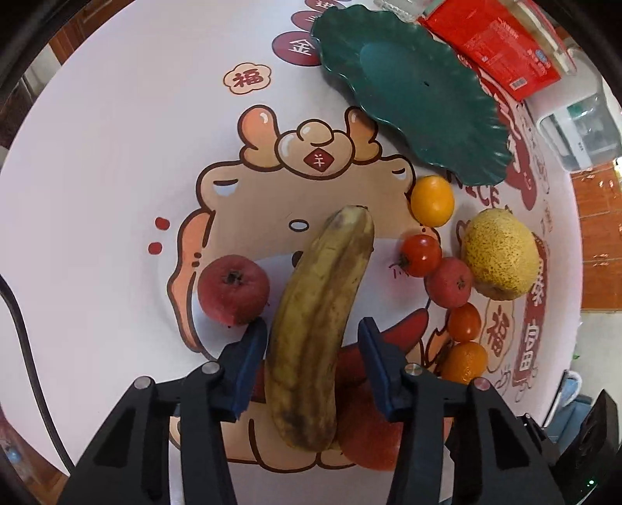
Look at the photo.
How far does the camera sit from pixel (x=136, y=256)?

about 4.4 in

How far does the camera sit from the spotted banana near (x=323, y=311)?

about 4.0 in

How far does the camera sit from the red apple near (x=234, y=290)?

about 3.9 in

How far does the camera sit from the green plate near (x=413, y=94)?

about 6.4 in

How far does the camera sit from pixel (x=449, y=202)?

about 5.3 in

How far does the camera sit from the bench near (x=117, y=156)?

about 4.3 in

